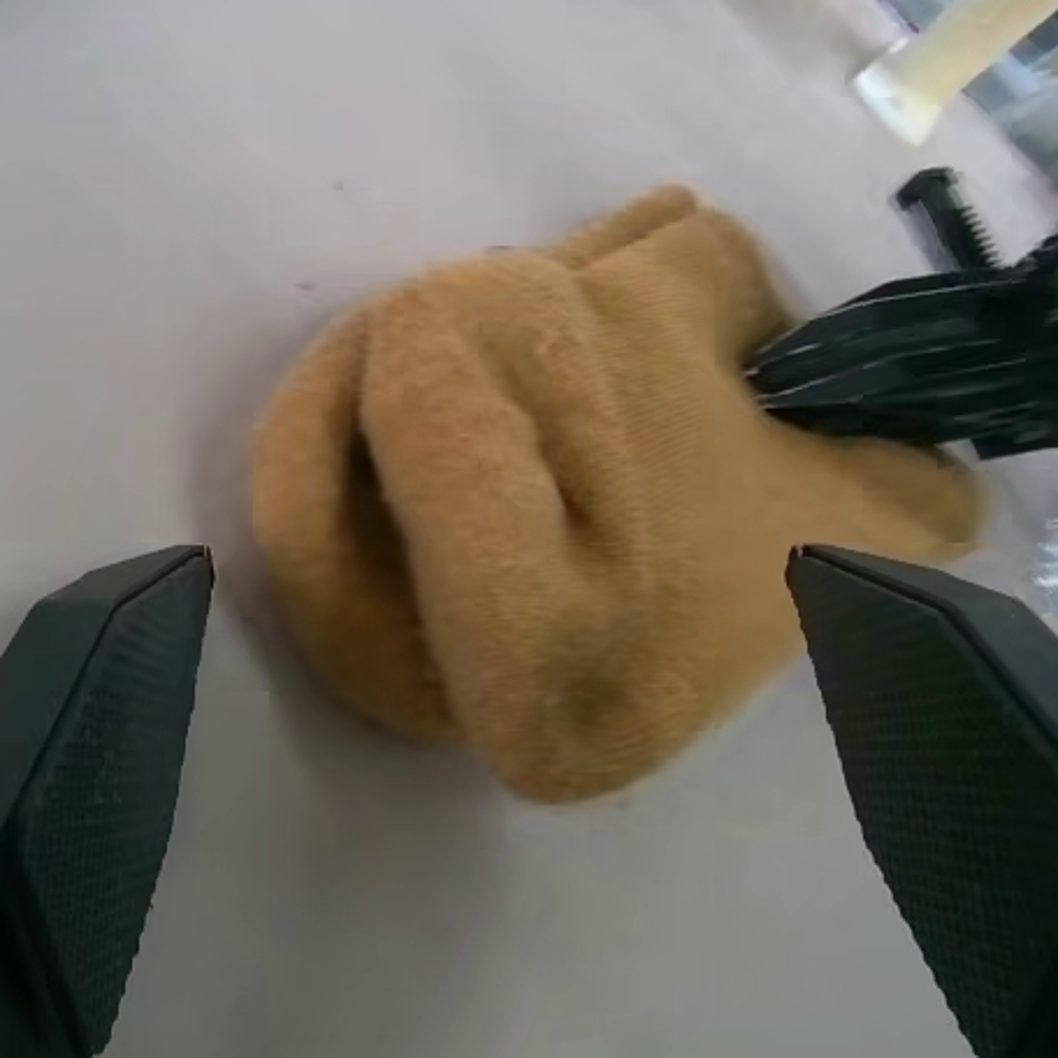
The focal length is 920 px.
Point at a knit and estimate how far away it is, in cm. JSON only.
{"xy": [534, 506], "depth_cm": 10.8}
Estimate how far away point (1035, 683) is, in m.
0.07
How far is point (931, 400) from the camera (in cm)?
19.3
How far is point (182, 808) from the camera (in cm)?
9.2
